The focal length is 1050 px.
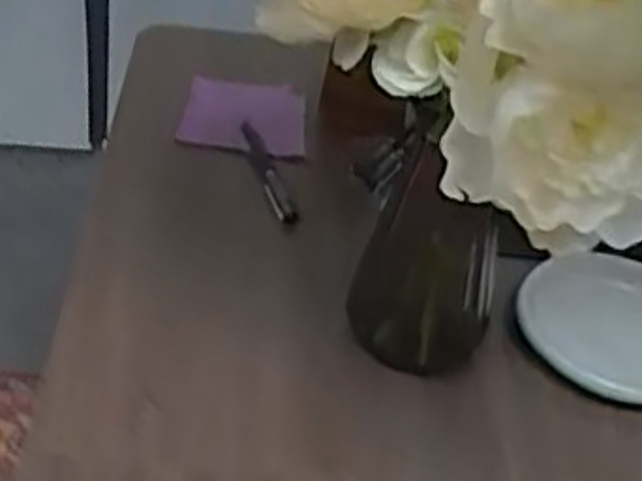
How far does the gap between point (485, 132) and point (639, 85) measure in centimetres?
7.2

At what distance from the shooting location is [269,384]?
716mm

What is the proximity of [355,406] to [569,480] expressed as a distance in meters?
0.148

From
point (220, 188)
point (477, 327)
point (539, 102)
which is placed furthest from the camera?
point (220, 188)

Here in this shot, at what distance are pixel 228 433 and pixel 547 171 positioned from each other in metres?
0.281

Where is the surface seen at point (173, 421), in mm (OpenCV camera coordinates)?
(-96, 118, 676)

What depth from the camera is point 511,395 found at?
75.9 cm

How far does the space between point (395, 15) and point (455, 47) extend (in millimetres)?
45

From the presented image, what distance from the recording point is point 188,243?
83.5 centimetres

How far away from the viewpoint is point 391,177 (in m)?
0.958

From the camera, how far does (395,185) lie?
977mm

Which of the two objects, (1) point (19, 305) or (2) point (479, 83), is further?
(1) point (19, 305)

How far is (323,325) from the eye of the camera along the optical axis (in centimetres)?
78.3

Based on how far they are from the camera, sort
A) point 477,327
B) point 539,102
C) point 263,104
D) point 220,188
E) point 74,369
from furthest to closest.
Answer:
point 263,104
point 220,188
point 477,327
point 74,369
point 539,102

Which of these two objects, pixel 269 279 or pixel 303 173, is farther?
pixel 303 173

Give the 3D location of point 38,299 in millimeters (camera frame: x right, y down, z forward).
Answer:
(-539, 112, 1978)

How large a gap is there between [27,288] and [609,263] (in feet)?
4.531

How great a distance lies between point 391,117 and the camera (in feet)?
3.091

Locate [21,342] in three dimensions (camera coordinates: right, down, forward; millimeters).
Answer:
(-570, 194, 1970)

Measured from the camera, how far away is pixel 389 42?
21.68 inches

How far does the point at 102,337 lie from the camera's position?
707 millimetres

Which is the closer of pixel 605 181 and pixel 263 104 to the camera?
pixel 605 181

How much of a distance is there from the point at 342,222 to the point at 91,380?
11.31 inches
